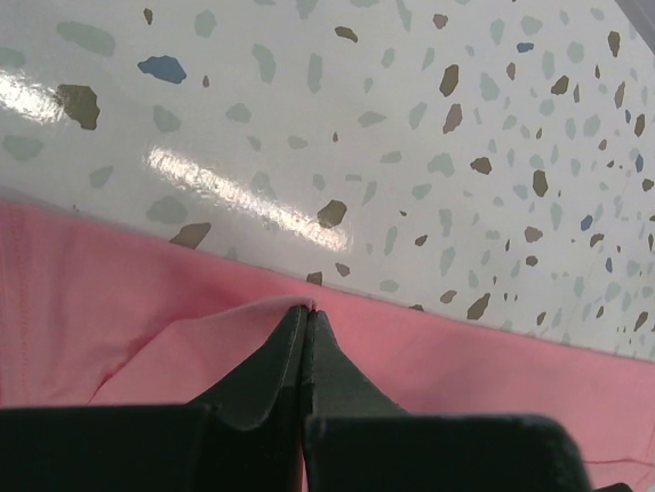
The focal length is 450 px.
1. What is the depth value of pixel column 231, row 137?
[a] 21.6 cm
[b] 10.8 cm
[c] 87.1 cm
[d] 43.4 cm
a
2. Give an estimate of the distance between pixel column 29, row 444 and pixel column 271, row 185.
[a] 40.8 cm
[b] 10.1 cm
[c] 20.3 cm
c
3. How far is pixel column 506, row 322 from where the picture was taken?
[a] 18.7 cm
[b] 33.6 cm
b
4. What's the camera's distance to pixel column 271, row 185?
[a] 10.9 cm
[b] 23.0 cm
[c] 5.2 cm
b
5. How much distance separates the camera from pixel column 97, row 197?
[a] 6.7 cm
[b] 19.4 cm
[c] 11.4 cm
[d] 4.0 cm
b
